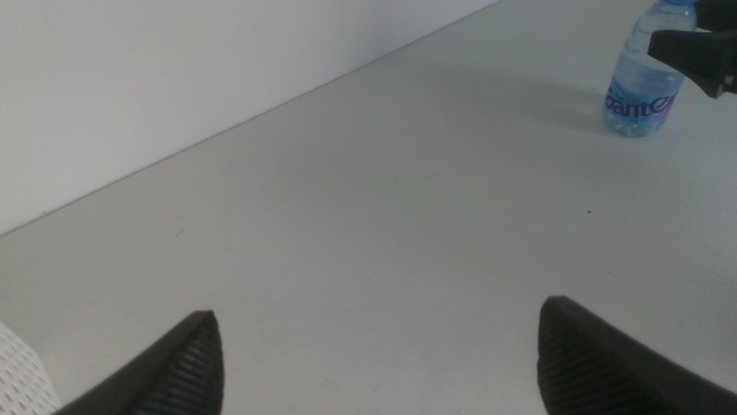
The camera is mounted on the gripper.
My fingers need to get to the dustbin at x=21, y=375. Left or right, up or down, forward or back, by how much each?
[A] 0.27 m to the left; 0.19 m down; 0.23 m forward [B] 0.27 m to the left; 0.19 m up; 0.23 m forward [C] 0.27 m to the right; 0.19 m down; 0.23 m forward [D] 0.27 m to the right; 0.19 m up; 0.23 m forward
[A] 0.27 m to the left; 0.19 m down; 0.23 m forward

